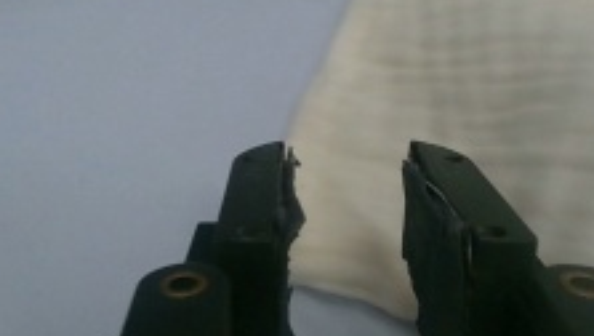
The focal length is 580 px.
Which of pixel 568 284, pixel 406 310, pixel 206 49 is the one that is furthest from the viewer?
pixel 206 49

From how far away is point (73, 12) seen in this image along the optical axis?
0.188m

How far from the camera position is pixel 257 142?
160mm

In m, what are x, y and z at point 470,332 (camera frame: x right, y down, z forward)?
(0.022, 0.021, 0.075)

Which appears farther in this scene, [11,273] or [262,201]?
[11,273]

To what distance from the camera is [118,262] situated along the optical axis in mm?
149

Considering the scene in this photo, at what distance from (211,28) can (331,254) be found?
8.2cm

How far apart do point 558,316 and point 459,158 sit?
0.038 m

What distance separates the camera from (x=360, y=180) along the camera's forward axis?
5.93 inches

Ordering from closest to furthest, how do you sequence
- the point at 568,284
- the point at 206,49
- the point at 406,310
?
the point at 568,284, the point at 406,310, the point at 206,49

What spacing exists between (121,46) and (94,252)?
0.067 metres

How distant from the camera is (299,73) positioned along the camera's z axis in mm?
168

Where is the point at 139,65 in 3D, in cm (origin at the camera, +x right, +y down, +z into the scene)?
(-4.8, -3.1, 17.6)

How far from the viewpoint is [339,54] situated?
0.556 feet

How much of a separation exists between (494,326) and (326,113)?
0.313 feet

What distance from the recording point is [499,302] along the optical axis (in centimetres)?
7.3

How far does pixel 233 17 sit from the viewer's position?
0.180 metres

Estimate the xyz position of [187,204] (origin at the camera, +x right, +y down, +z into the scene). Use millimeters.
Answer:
(-29, 10, 154)

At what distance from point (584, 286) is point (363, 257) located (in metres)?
0.076

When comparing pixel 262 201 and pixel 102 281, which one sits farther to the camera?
pixel 102 281

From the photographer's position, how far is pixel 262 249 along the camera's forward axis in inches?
2.95

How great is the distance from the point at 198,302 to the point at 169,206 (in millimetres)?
91

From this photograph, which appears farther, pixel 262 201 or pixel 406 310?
pixel 406 310
